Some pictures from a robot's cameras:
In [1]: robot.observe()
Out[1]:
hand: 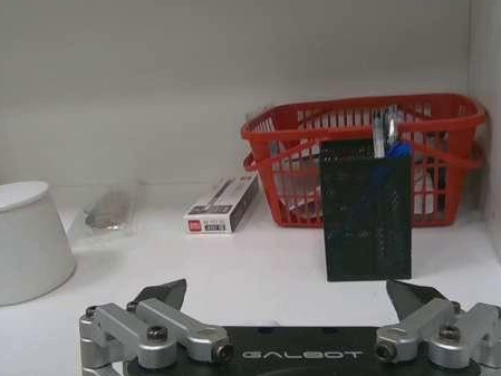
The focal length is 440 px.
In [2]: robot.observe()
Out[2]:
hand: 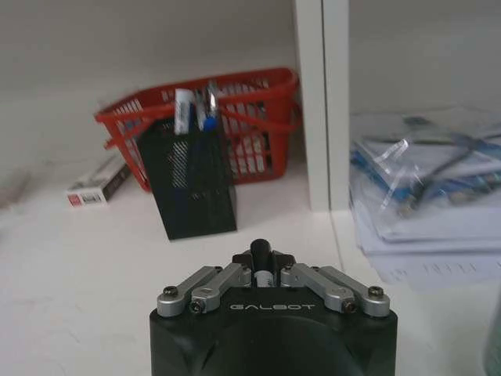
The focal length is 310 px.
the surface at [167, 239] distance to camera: 319mm
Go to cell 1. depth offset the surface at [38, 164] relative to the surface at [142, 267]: 343mm
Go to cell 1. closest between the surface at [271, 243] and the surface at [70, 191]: The surface at [271, 243]
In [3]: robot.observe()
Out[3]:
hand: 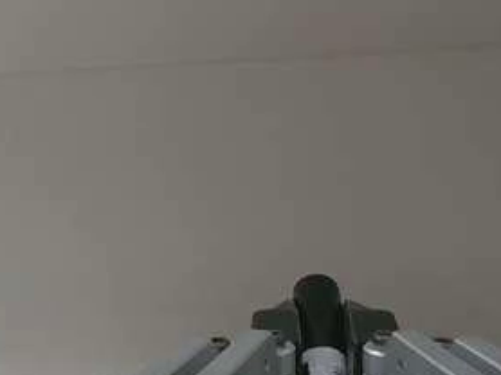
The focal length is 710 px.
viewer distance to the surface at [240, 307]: 373mm
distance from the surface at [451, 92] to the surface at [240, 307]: 153mm
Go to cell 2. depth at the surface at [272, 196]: 361mm
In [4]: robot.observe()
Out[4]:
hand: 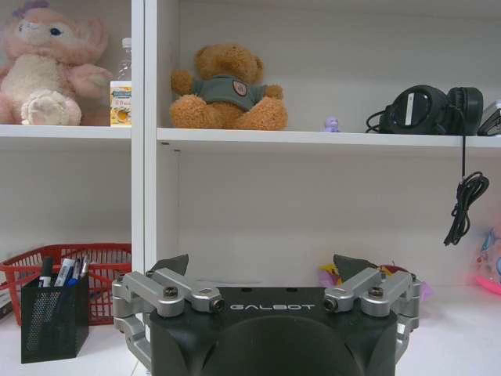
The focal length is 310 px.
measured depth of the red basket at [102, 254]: 695mm
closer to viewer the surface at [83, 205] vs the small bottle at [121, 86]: The small bottle at [121, 86]
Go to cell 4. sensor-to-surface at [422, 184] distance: 756mm
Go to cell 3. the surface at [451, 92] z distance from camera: 338mm
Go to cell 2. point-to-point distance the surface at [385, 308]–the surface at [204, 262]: 182mm
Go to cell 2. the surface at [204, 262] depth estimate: 277mm
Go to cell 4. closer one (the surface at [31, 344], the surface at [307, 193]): The surface at [31, 344]
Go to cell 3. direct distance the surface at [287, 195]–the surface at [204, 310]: 76mm
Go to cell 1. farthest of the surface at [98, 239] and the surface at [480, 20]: The surface at [98, 239]
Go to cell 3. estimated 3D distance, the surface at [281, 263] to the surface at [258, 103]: 83mm
